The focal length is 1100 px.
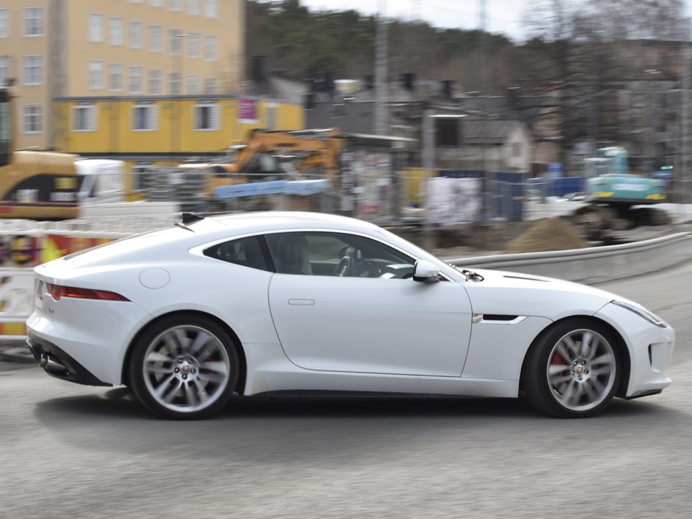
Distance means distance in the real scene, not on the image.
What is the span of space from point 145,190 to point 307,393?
735 inches

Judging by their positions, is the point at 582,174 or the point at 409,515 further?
the point at 582,174

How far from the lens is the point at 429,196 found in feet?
77.6

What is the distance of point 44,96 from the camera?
73.7 meters

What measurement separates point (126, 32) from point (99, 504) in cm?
7753

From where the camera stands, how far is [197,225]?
289 inches

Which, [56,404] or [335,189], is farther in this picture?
[335,189]

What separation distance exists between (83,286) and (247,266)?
1013 millimetres

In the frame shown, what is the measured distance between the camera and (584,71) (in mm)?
65466

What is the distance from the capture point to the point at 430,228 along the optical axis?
23.5m

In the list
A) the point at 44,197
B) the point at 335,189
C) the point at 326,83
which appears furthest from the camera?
the point at 326,83

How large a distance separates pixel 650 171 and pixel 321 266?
3544 centimetres

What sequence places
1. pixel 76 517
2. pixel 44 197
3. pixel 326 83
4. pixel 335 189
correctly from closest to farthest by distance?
pixel 76 517, pixel 44 197, pixel 335 189, pixel 326 83

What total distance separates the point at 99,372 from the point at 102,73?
73997 millimetres

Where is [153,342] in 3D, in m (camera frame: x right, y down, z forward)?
(-1.18, 0.51, 6.72)

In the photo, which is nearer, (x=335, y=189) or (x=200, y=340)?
(x=200, y=340)

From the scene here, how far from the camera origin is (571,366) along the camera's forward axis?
279 inches

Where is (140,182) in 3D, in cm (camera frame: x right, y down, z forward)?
(-479, -180, 2560)

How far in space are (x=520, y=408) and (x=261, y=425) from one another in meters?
1.82

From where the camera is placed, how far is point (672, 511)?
4.99 m

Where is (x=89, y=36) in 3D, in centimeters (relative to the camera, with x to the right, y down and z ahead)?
(-1763, -1535, 7589)

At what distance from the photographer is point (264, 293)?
6818 millimetres

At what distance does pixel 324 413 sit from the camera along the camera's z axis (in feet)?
23.9
